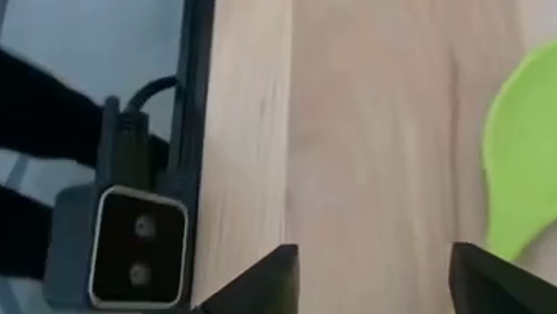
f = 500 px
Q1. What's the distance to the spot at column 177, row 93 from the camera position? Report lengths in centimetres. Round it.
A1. 25 cm

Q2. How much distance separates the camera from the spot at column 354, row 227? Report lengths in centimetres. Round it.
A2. 19 cm

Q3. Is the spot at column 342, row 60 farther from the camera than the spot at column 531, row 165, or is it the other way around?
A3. The spot at column 342, row 60

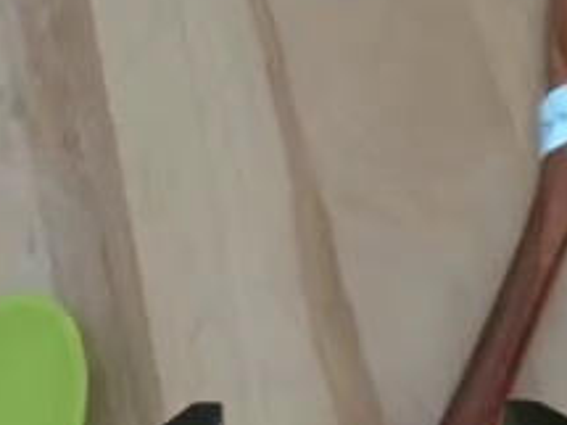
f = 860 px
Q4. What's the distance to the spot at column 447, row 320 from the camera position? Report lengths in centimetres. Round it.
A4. 19 cm

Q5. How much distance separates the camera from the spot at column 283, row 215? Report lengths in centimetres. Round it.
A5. 21 cm

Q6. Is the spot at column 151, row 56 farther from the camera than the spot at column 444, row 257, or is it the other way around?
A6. The spot at column 151, row 56

